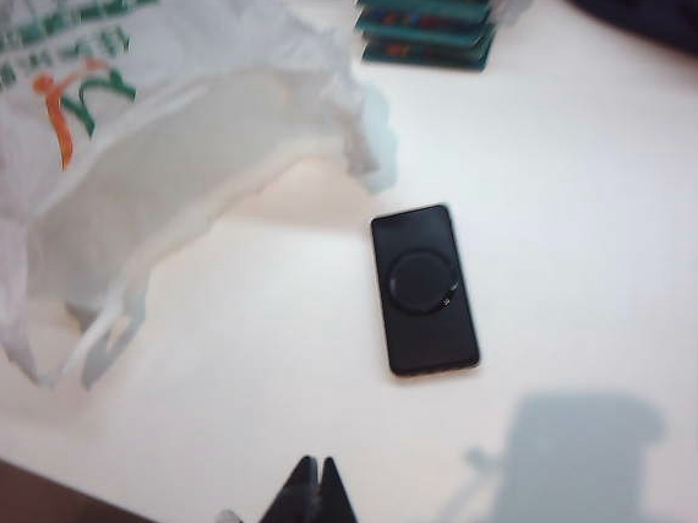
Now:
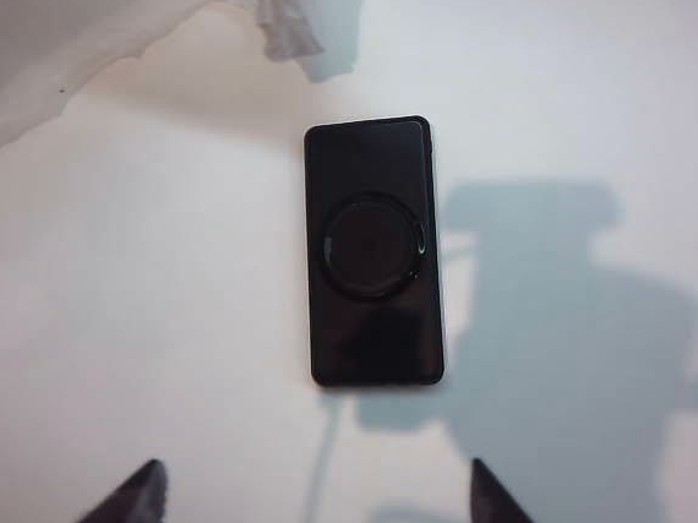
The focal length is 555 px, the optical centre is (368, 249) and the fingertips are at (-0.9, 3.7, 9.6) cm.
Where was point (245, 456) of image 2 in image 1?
[345, 433]
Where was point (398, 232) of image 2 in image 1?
[437, 269]
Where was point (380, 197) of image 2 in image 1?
[423, 251]
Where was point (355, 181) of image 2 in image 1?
[406, 244]
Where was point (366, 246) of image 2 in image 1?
[418, 281]
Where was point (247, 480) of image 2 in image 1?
[348, 451]
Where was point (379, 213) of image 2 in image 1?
[424, 260]
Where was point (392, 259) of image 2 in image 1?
[436, 286]
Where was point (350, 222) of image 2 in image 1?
[406, 268]
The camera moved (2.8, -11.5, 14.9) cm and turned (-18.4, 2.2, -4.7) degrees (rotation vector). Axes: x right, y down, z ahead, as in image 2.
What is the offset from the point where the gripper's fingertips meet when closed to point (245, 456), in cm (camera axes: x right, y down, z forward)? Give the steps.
Same point in image 1: (345, 433)
Lens distortion: small
Corrected for the turn = (345, 433) rotated by (18.4, -2.2, 4.7) degrees = (318, 246)
Disparity in y = 246 − 456 = -210 px
Pixels from centre = 246 − 249 = -3 px
Depth = (focal length × move down − pixels from centre × move ahead) ÷ disparity = (555 × (-11.5) − (-3) × 14.9) ÷ (-210) = (-6382.5 − (-44.7)) ÷ (-210) = -6337.8 ÷ (-210) = 30.2 cm
Right of the camera = (x − centre x) × depth ÷ focal length = (245 − 368) × 30.2 ÷ 555 = -6.7 cm
Down from the camera = (y − centre y) × depth ÷ focal length = (456 − 249) × 30.2 ÷ 555 = 11.3 cm
Offset = (right, down, depth) − fingertips = (-6.7, 11.3, 30.2) − (-0.9, 3.7, 9.6) = (-5.8, 7.6, 20.6) cm
If I closed now, would that point be between the fingertips? no
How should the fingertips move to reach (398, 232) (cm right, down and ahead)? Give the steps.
Same point in image 1: (437, 269)
Lens distortion: small
Corrected for the turn = (437, 269) rotated by (18.4, -2.2, 4.7) degrees = (423, 92)
Disparity in y = 92 − 232 = -140 px
Pixels from centre = 92 − 249 = -157 px
Depth = (focal length × move down − pixels from centre × move ahead) ÷ disparity = (555 × (-11.5) − (-157) × 14.9) ÷ (-140) = (-6382.5 − (-2339.3)) ÷ (-140) = -4043.2 ÷ (-140) = 28.9 cm
Right of the camera = (x − centre x) × depth ÷ focal length = (398 − 368) × 28.9 ÷ 555 = 1.6 cm
Down from the camera = (y − centre y) × depth ÷ focal length = (232 − 249) × 28.9 ÷ 555 = -0.9 cm
Offset = (right, down, depth) − fingertips = (1.6, -0.9, 28.9) − (-0.9, 3.7, 9.6) = (2.5, -4.6, 19.3) cm
If I closed now, would that point be between the fingertips? no
